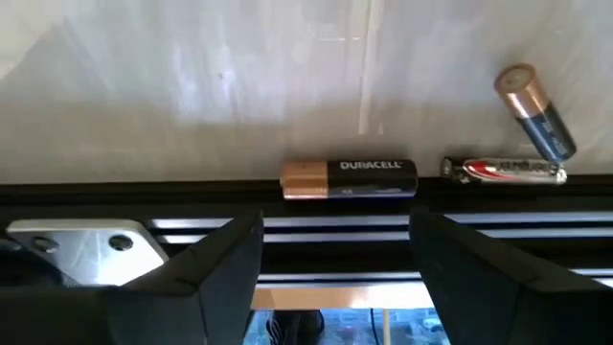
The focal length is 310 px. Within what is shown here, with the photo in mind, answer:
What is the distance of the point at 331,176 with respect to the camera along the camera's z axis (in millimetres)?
108

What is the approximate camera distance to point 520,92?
8.6 centimetres

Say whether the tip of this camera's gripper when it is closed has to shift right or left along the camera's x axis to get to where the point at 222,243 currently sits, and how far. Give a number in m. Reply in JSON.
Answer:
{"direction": "left", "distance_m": 0.032}

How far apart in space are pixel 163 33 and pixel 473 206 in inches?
4.71

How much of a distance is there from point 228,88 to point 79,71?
0.04m

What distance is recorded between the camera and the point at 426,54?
0.278ft

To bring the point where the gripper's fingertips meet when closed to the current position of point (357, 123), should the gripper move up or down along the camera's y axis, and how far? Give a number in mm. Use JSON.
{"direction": "up", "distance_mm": 35}

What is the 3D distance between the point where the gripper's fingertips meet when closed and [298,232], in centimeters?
2.3

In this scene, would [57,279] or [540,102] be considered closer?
[540,102]

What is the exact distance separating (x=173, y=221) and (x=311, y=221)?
0.05 m

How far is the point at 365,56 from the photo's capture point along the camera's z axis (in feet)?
0.28

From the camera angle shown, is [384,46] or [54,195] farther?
[54,195]

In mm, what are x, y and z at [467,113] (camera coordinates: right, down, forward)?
(52, -19, 100)

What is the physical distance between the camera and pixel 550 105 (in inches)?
3.54

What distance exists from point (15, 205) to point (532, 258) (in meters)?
0.17

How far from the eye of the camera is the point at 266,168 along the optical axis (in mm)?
119

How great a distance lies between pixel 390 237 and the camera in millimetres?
130

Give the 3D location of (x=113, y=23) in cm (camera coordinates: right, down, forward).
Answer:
(-4.9, -3.8, 7.7)

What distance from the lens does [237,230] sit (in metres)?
0.09

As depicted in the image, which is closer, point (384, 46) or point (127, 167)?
point (384, 46)

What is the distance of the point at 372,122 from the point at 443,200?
0.149 ft

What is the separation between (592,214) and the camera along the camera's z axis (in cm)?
11.9

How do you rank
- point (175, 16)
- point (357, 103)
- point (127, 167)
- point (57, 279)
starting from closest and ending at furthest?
point (175, 16)
point (357, 103)
point (127, 167)
point (57, 279)

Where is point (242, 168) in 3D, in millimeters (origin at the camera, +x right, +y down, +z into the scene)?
(-24, -2, 119)

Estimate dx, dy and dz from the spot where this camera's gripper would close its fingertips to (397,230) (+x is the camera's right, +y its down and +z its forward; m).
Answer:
(0.027, 0.005, 0.017)

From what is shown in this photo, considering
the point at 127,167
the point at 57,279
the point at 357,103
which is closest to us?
the point at 357,103

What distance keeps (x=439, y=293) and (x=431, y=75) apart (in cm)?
6.2
